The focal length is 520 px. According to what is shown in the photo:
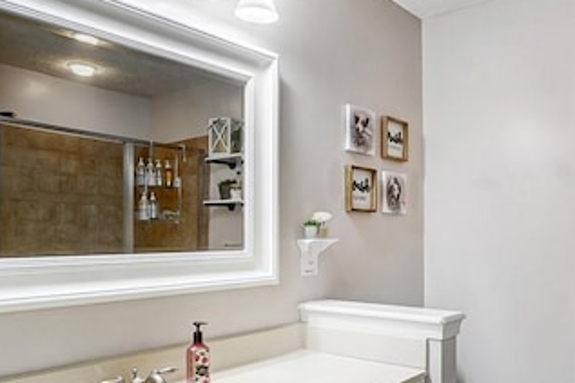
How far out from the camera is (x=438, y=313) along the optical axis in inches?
66.9

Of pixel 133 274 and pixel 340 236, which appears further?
pixel 340 236

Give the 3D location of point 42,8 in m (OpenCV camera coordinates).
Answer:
(-0.63, -0.47, 1.53)

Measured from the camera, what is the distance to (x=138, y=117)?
1.73m

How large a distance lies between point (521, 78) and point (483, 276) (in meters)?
1.02

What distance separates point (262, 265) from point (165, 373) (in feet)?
1.88

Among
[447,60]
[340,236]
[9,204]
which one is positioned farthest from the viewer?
[447,60]

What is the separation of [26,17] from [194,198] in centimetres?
68

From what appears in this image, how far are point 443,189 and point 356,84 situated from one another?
785 mm

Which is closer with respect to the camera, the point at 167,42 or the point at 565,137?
the point at 167,42

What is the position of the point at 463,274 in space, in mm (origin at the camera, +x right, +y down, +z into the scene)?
(948, 450, 2671)

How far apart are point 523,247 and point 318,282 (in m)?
1.08

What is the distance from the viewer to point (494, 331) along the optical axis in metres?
2.52

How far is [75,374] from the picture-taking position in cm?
144

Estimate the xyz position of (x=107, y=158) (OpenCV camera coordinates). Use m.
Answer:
(-0.51, -0.09, 1.63)

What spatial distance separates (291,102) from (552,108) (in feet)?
4.19

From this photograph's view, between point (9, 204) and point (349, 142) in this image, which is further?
point (349, 142)

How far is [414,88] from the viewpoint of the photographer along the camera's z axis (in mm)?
2862

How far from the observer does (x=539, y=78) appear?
2471 millimetres

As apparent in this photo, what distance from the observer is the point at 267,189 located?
2.02 meters

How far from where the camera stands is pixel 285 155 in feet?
6.98

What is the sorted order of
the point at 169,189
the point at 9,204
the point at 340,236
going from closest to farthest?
1. the point at 9,204
2. the point at 169,189
3. the point at 340,236

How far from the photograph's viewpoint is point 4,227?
1.42 metres
